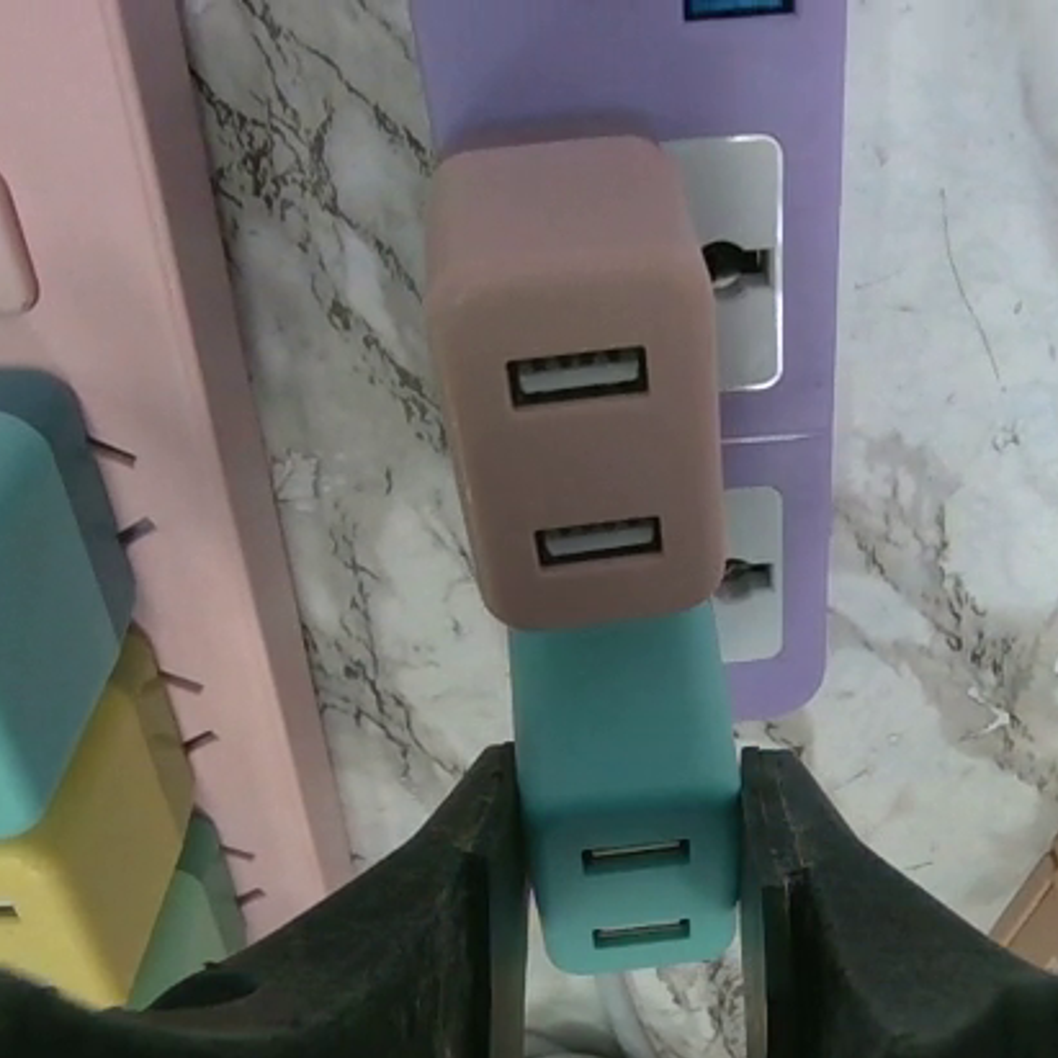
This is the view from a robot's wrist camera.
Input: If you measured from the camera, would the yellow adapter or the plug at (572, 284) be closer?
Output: The plug.
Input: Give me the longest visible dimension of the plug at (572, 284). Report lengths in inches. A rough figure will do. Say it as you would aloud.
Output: Two inches.
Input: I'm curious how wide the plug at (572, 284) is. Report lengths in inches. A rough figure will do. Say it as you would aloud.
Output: One inch.
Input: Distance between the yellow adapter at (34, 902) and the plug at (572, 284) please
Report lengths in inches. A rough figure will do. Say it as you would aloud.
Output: Four inches.
